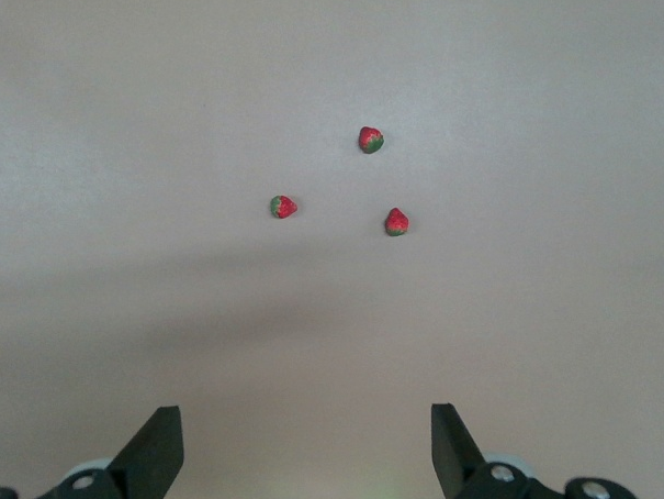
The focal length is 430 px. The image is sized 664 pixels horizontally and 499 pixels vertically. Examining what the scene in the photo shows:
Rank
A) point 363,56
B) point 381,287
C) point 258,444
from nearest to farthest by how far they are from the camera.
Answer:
point 363,56
point 381,287
point 258,444

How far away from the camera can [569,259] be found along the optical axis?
0.630 meters

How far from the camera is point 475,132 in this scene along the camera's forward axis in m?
0.599

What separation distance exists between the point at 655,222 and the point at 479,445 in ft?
1.432

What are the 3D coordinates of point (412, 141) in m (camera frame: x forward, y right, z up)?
(0.601, 0.113, 0.153)

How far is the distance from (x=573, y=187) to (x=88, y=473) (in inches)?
26.29

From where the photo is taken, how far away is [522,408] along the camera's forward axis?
671 mm

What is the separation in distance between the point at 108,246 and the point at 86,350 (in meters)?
0.168

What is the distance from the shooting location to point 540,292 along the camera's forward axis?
0.638 meters

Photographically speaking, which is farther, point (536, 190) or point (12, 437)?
point (12, 437)

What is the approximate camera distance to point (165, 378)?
0.657 m

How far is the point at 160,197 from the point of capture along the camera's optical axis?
61.2 centimetres

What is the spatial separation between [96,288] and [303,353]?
12.82 inches

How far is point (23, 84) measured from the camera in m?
0.584

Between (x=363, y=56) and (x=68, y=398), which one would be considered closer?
(x=363, y=56)

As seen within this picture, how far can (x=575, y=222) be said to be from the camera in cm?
62.0

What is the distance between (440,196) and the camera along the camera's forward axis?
2.014ft

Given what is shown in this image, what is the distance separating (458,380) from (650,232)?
0.362 m

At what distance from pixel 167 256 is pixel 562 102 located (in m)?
0.607

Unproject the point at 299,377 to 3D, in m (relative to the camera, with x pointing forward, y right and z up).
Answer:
(0.659, -0.051, -0.199)

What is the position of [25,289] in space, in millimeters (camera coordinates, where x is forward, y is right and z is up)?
(631, -458, -60)

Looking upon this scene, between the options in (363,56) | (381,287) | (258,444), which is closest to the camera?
(363,56)
